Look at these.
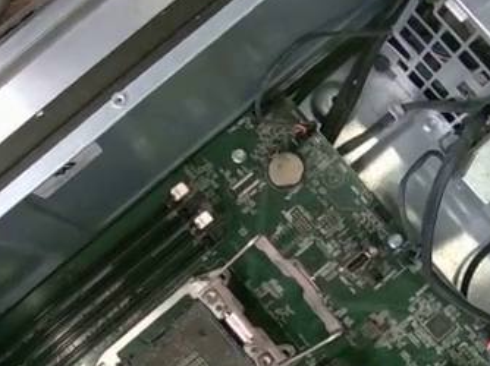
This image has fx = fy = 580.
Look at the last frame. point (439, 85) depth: 33.0 cm
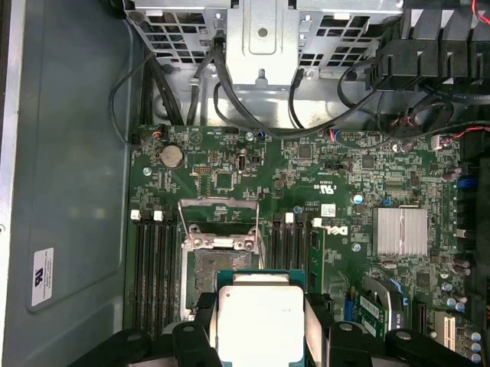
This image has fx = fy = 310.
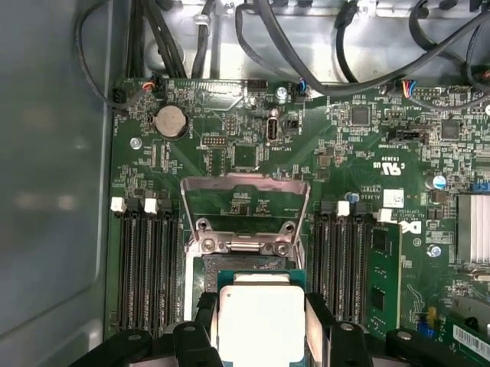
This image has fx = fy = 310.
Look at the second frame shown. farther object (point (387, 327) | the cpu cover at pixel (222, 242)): The cpu cover at pixel (222, 242)
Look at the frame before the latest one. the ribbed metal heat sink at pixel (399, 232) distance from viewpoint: 26.4 cm
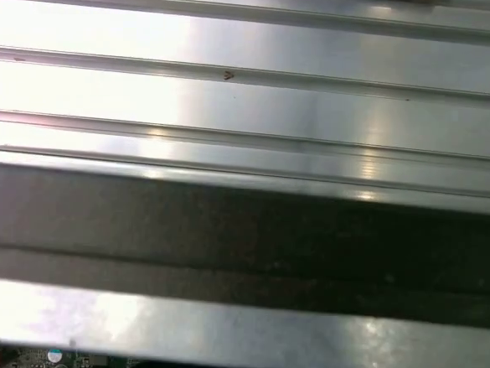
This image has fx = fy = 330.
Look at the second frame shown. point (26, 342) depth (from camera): 16.0 cm
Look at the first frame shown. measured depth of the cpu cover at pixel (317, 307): 32.1 cm
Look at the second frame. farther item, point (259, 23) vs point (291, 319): Point (259, 23)
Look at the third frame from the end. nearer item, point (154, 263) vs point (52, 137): Point (52, 137)
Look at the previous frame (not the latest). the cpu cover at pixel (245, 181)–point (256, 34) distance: 10.6 cm
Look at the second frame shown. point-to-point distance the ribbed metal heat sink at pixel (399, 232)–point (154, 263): 22.1 cm
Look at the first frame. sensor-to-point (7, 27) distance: 36.7 cm
